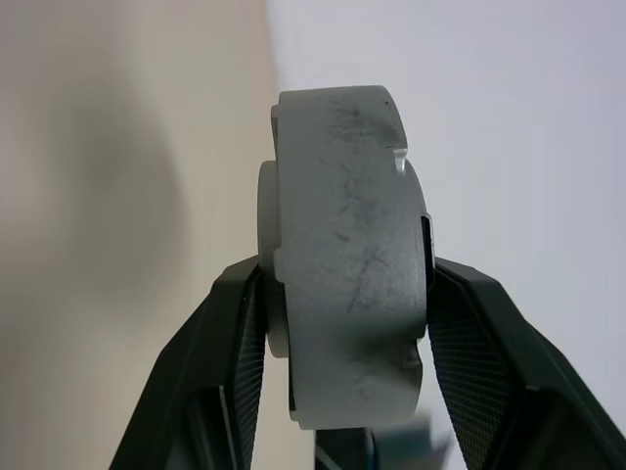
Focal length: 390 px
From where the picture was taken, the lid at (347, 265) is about 7.7 centimetres away.
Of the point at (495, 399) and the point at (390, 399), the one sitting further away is the point at (390, 399).
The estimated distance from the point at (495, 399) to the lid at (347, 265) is 3.4 centimetres.
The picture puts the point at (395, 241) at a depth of 7.6 centimetres.
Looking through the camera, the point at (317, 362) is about 7.9 centimetres away.
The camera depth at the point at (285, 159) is 8.3 centimetres.
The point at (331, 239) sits 7.8 centimetres from the camera.
